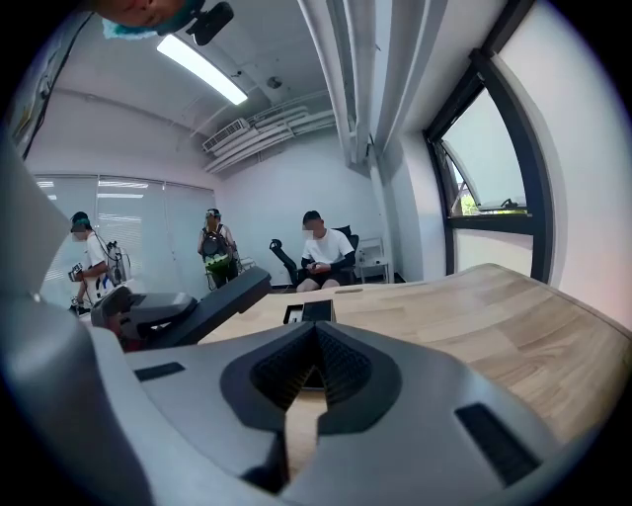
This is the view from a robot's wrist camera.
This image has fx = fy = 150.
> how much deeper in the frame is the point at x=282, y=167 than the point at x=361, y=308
about 6.7 feet
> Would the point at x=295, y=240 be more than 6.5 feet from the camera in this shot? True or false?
true
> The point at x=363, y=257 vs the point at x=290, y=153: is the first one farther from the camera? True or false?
false
